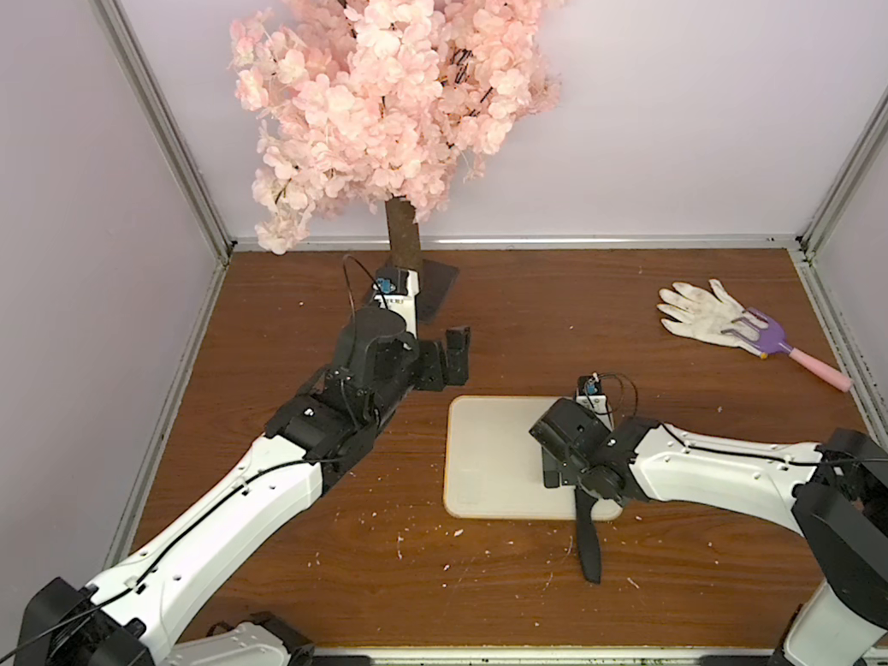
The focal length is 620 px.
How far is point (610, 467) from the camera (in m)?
0.645
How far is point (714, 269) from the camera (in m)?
1.208
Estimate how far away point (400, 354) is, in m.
0.611
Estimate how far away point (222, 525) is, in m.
0.476
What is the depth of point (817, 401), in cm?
101.2
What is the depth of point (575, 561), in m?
0.845
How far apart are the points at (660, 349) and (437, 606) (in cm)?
55.9
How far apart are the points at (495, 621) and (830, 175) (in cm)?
97.0
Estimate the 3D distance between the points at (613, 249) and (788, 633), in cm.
72.3
